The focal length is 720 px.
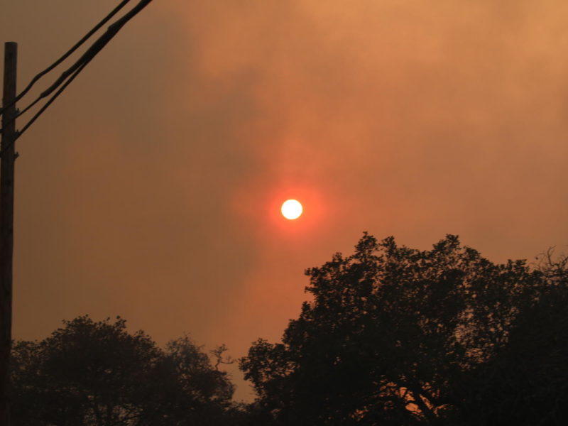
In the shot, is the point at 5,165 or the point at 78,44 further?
the point at 5,165

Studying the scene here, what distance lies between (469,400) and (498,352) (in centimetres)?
311

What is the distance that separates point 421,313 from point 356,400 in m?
6.11

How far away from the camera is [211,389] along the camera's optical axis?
63728 millimetres

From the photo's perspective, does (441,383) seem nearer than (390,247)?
Yes

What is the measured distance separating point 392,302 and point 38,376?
103ft

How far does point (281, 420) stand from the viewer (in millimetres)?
42502

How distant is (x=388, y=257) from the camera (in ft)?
141

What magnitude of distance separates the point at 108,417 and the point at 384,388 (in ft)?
91.3

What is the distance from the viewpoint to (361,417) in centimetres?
3822

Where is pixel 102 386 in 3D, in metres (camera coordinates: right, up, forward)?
(-14.50, -13.88, 57.09)

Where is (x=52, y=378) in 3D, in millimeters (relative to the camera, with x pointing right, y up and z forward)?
(-18386, -13095, 56594)

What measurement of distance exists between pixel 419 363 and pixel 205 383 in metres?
31.6

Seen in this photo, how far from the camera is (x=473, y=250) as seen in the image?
1665 inches

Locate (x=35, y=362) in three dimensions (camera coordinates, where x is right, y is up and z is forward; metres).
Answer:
(-20.80, -12.53, 59.78)

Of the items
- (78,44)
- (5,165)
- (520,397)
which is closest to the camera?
(78,44)

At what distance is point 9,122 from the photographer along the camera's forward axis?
15.6 metres

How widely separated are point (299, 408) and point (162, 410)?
21.5 m

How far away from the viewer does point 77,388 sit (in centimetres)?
5628

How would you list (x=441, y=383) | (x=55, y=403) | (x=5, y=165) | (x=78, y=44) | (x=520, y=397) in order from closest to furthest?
(x=78, y=44) < (x=5, y=165) < (x=520, y=397) < (x=441, y=383) < (x=55, y=403)

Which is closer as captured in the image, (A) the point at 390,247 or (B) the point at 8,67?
(B) the point at 8,67

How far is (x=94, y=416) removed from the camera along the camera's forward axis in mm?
57076

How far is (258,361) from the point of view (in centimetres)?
4395
